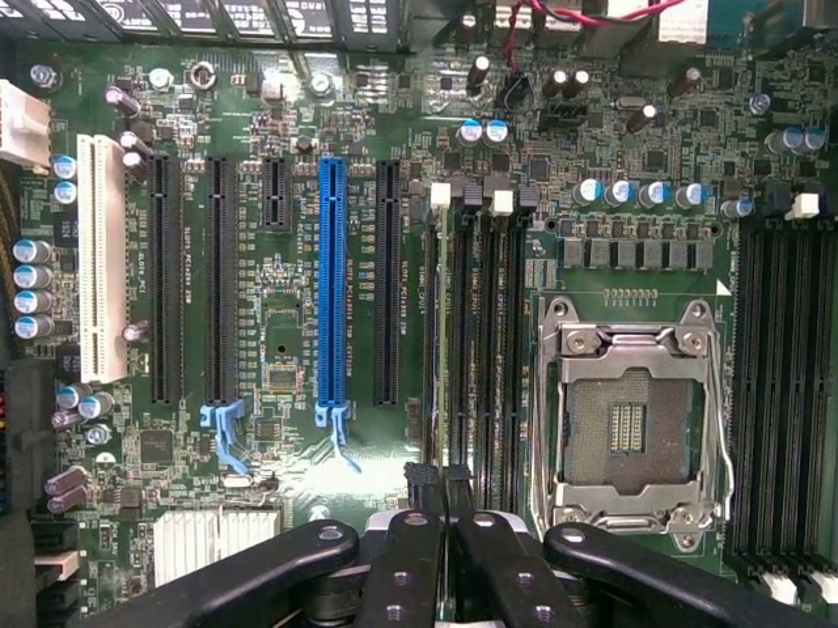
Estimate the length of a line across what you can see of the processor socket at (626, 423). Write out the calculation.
Real span: about 7.7 cm
Endpoints: (534, 421), (723, 427)
Span in pixels = sqrt((723 - 534)^2 + (427 - 421)^2) = 189 px
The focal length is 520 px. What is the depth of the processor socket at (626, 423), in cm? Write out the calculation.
Depth = focal length * real span / span in pixels = 520 * 7.7 / 189 = 21.2 cm
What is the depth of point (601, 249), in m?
0.198
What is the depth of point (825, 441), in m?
0.211
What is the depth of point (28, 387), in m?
0.179
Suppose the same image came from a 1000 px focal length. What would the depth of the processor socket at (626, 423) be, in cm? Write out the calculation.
Depth = focal length * real span / span in pixels = 1000 * 7.7 / 189 = 40.7 cm
